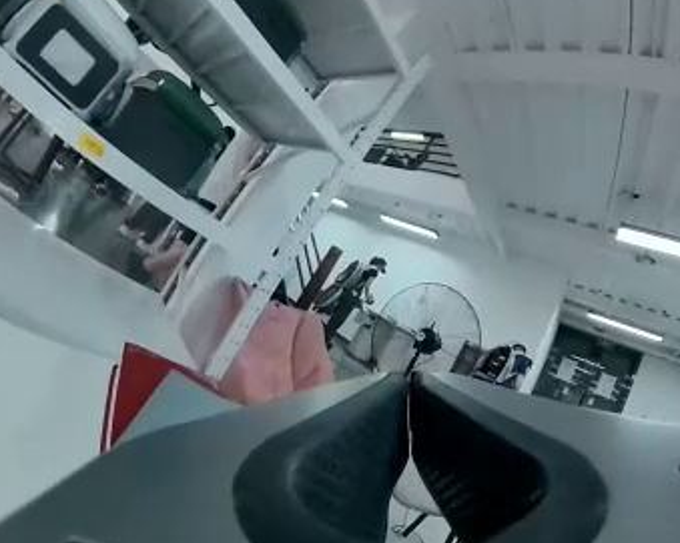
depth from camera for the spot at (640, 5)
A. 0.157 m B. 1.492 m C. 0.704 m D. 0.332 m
C.
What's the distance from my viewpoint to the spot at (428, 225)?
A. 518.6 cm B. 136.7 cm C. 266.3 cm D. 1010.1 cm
A.
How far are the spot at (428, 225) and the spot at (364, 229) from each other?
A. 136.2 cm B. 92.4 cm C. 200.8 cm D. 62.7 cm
A.
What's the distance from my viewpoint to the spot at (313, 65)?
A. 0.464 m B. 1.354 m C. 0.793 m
B.
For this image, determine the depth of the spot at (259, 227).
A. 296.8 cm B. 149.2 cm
B.
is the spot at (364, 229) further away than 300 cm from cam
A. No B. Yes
B.
